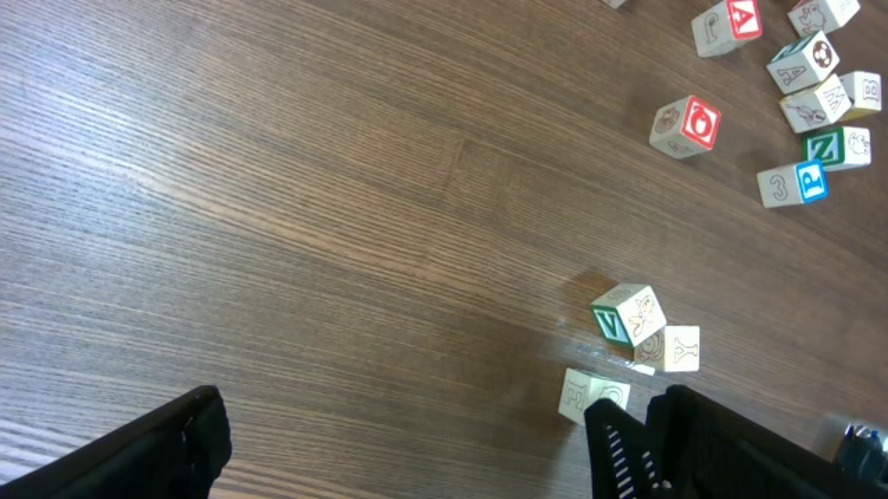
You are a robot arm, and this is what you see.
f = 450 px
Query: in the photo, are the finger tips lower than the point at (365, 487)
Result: No
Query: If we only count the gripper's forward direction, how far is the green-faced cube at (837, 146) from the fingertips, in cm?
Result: 28.7 centimeters
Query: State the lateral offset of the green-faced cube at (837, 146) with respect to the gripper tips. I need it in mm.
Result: Right 314 millimeters
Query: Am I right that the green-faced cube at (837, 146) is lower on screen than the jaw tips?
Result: No
